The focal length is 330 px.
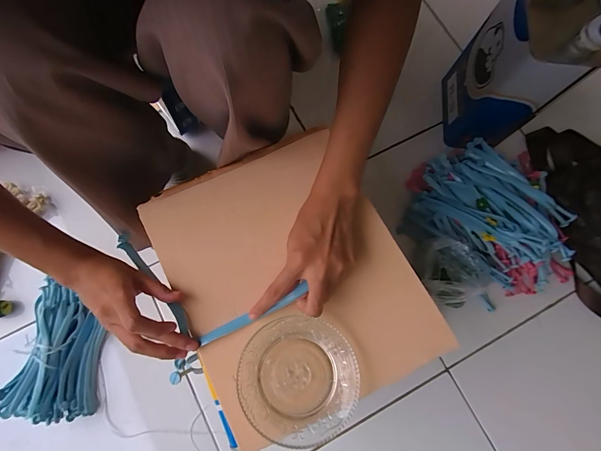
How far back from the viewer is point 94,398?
1.696 feet

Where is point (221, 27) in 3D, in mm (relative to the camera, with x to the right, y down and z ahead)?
(-54, -132, 223)

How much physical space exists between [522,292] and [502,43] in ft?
1.342

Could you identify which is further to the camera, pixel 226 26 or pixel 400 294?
pixel 400 294

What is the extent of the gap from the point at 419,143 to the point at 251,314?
1.833ft

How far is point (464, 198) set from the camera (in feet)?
1.936

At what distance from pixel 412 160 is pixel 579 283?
367 mm

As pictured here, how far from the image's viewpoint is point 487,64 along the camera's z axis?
0.558m

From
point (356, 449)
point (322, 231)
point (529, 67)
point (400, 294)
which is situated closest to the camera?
point (322, 231)

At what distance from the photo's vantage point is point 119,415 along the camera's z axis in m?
0.515

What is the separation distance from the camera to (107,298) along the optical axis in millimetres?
302

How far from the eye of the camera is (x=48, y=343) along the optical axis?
501mm

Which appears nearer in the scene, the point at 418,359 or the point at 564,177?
the point at 418,359

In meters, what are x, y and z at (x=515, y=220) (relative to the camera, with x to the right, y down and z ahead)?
(0.334, -0.008, 0.540)

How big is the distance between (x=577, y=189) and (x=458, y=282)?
248 millimetres

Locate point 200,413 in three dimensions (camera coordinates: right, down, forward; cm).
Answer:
(-16.4, 30.6, 53.0)

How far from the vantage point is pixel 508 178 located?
0.577m

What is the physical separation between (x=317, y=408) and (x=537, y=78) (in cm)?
52.8

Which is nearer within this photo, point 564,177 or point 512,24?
point 512,24

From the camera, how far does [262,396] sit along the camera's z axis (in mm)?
321

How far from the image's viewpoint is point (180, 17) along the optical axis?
0.727 ft

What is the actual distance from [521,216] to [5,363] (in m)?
0.878

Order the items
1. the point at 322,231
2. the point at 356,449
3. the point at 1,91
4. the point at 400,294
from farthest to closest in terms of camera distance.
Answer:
1. the point at 356,449
2. the point at 400,294
3. the point at 322,231
4. the point at 1,91
